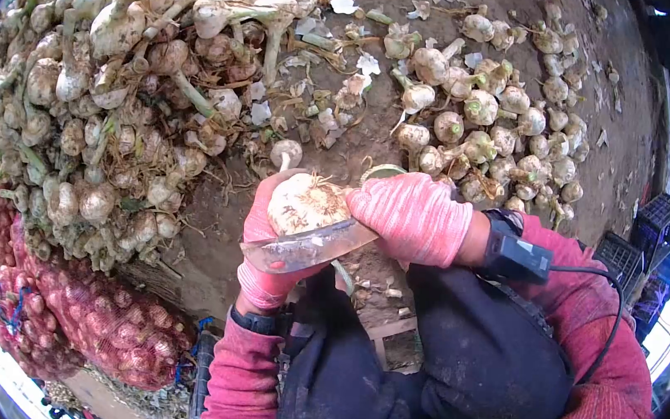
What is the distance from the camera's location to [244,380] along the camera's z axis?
213 millimetres

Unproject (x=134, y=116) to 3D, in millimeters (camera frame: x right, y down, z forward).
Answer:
(-279, -126, 256)

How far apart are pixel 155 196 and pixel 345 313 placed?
0.341 meters

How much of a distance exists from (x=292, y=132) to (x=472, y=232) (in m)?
0.314

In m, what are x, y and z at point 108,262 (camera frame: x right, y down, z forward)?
(-0.468, 0.116, 0.365)

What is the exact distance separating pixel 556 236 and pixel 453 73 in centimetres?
29.2

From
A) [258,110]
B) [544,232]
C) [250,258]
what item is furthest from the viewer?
[258,110]

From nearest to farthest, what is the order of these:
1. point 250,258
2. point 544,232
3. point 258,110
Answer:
point 250,258 → point 544,232 → point 258,110

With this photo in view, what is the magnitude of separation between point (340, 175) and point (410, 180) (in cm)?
23.8

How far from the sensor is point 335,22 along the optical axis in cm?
33.5

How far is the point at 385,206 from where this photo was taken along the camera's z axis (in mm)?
196

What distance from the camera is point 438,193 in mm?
208

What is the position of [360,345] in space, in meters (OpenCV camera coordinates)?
(0.029, 0.156, 0.263)

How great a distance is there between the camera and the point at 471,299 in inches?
7.27

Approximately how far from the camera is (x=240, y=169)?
425 mm

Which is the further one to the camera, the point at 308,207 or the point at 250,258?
the point at 308,207

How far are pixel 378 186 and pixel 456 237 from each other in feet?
0.266

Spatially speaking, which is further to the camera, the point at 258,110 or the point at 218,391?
the point at 258,110

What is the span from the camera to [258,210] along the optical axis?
21.6cm

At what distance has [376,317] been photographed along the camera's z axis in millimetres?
567

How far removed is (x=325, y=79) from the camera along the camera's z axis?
378 mm

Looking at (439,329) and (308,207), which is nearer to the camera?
(308,207)

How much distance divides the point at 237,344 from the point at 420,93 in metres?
0.401
